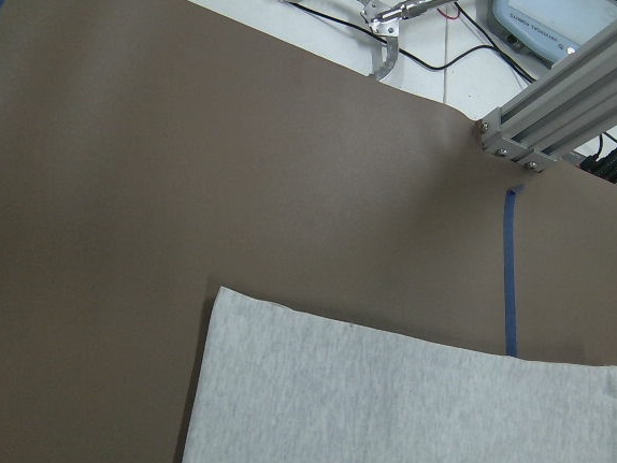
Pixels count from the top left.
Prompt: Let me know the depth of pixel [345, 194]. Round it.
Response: 36 cm

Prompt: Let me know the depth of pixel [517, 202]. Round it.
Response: 43 cm

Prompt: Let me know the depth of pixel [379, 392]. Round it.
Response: 31 cm

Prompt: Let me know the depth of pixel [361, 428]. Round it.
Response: 30 cm

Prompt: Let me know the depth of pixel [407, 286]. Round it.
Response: 35 cm

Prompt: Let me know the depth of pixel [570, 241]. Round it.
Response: 44 cm

